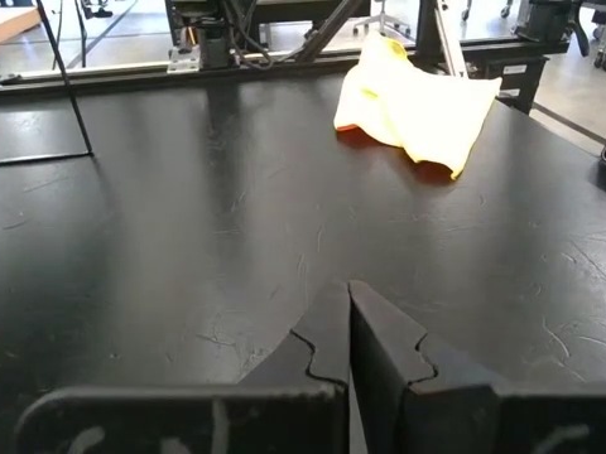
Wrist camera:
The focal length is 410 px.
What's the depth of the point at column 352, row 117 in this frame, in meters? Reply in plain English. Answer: The estimated depth of the point at column 352, row 117 from the camera is 0.479 meters.
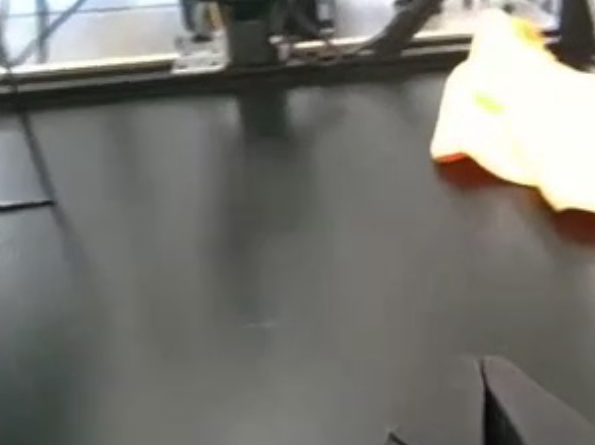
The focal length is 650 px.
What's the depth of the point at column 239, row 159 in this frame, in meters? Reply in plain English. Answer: The estimated depth of the point at column 239, row 159 from the camera is 0.533 meters.
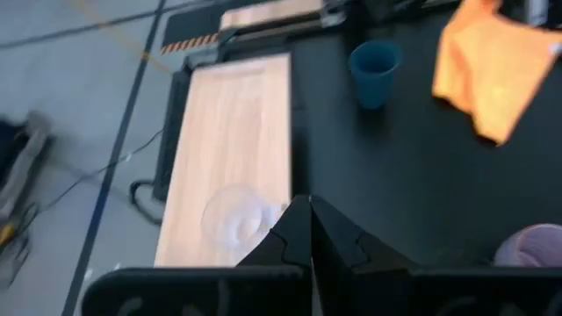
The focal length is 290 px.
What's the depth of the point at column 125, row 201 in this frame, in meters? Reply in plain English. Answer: The estimated depth of the point at column 125, row 201 from the camera is 1.689 meters.
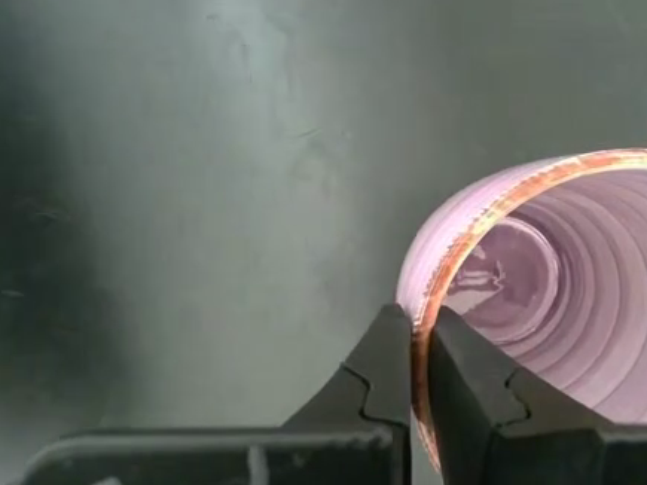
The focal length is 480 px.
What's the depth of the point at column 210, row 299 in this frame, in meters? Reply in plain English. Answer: The estimated depth of the point at column 210, row 299 from the camera is 0.291 meters.
